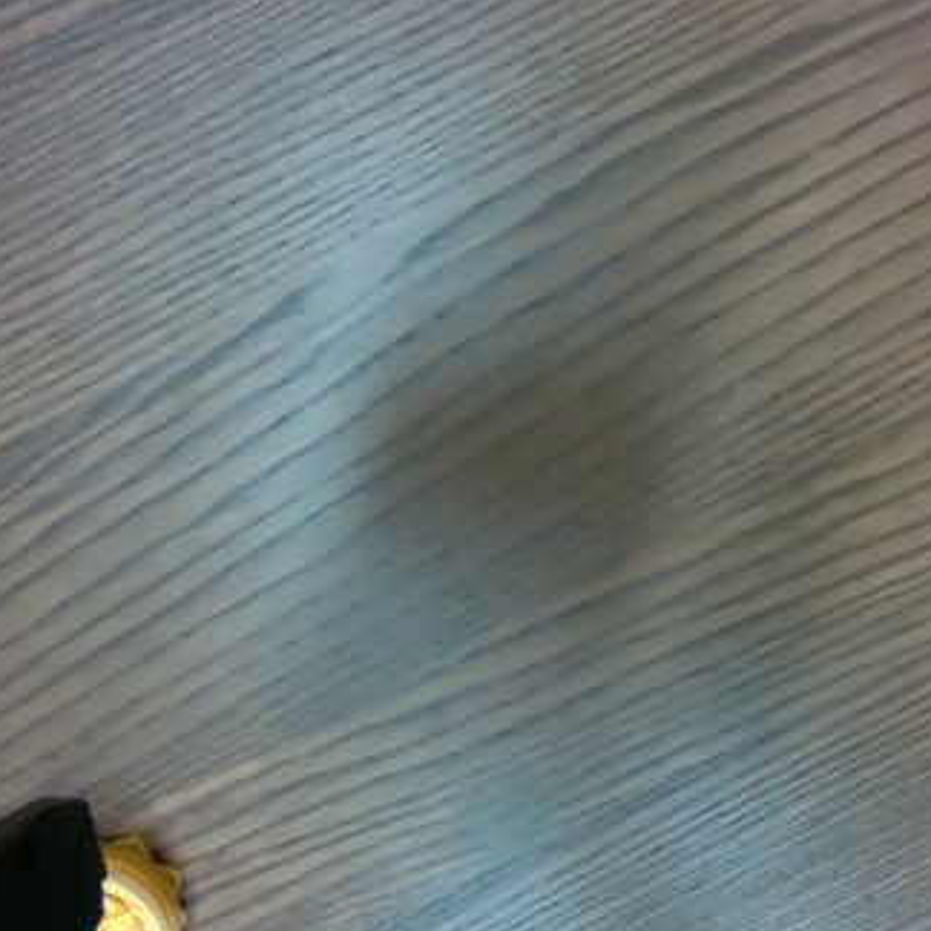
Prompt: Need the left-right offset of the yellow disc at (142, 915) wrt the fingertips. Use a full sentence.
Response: Centering the tool tip on the yellow disc at (142, 915) calls for a sideways translation of 11.7 centimeters to the left.

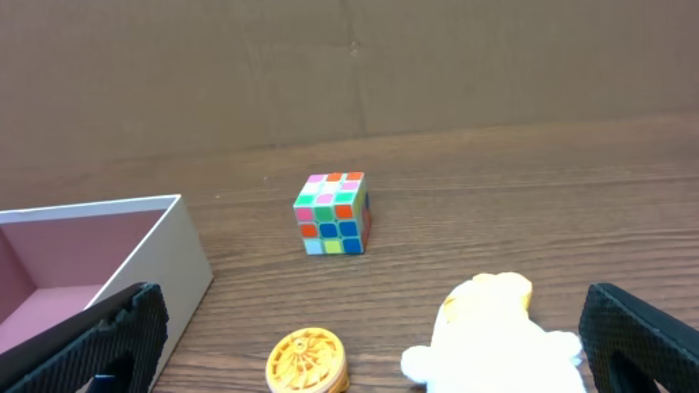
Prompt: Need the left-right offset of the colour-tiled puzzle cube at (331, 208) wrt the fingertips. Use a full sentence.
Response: Centering the tool tip on the colour-tiled puzzle cube at (331, 208) calls for a sideways translation of 3.4 centimeters to the left.

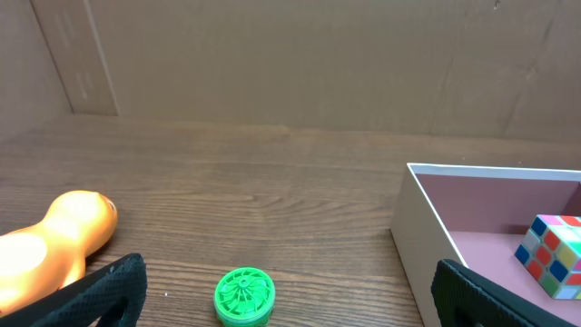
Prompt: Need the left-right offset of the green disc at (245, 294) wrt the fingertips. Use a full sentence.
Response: Centering the tool tip on the green disc at (245, 294) calls for a sideways translation of 3.8 centimeters to the left.

